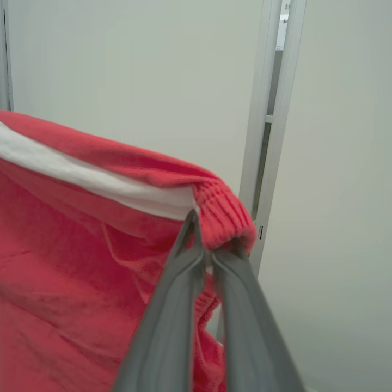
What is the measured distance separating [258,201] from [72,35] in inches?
29.31

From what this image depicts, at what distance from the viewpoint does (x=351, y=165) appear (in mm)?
532

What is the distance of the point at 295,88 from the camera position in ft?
1.838

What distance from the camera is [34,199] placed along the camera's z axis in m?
0.198

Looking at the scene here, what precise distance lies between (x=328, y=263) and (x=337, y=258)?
2.1cm

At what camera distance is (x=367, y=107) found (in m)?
0.499

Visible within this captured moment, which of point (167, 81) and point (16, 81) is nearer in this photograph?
point (167, 81)

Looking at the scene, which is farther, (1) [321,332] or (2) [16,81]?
(2) [16,81]

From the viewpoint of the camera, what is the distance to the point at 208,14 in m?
0.613

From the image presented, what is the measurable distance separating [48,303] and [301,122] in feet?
1.815

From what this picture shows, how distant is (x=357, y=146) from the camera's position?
1.707 ft

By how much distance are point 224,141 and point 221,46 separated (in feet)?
0.708

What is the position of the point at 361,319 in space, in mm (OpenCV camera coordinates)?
(358, 268, 571)

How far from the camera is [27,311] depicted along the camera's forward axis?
19.4 centimetres

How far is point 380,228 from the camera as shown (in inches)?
20.65

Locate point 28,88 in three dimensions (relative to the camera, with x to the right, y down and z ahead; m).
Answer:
(-0.599, -0.385, 0.949)

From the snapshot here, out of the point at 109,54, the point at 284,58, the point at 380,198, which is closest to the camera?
the point at 380,198

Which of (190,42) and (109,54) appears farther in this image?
(109,54)

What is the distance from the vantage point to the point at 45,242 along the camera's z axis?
194 millimetres

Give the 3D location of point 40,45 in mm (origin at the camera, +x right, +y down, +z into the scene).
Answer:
(-512, -496, 872)

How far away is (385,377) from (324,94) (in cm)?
62.4

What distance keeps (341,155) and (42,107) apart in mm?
956

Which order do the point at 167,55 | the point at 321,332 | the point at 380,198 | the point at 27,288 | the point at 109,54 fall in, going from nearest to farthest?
1. the point at 27,288
2. the point at 380,198
3. the point at 321,332
4. the point at 167,55
5. the point at 109,54
